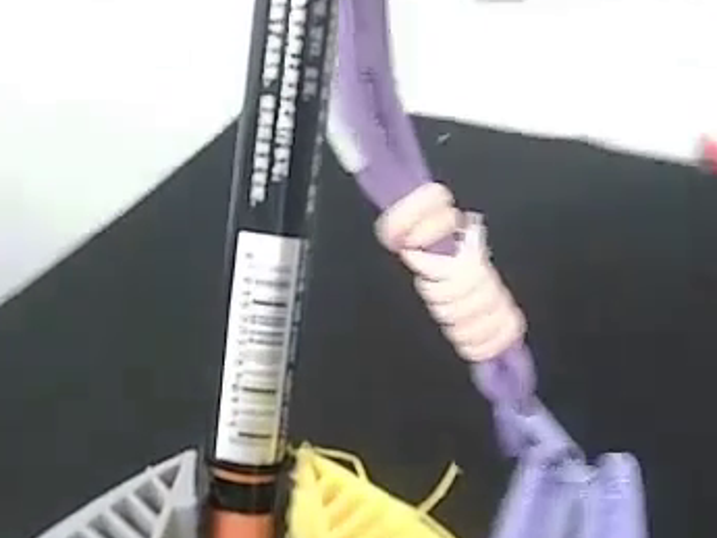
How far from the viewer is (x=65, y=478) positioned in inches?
19.95

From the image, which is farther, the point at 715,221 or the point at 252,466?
the point at 715,221

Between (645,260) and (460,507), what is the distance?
0.705 ft

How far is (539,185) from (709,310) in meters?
0.148

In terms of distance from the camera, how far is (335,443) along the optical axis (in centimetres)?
49.8

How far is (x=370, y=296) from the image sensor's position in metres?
0.583

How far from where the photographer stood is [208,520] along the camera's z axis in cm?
11.8

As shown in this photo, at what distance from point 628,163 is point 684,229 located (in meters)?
0.077

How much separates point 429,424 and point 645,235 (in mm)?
202

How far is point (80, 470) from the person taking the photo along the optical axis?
1.674ft

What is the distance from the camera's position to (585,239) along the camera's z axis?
0.609 m

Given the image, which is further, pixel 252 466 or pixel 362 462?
pixel 362 462

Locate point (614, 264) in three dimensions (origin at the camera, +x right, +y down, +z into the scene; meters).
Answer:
(0.153, -0.003, 0.589)

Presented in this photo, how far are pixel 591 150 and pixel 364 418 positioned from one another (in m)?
0.287

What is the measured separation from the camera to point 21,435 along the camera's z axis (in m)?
0.534

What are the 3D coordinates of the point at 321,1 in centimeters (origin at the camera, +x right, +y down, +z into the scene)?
(-0.4, -2.9, 10.2)

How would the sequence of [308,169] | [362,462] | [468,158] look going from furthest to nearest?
[468,158] → [362,462] → [308,169]

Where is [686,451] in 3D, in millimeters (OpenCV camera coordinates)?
(158, 88, 483)

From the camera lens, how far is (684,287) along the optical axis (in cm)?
57.1

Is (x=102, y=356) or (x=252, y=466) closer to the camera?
(x=252, y=466)

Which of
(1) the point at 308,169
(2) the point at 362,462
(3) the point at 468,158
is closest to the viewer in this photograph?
(1) the point at 308,169

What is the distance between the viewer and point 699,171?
2.141ft
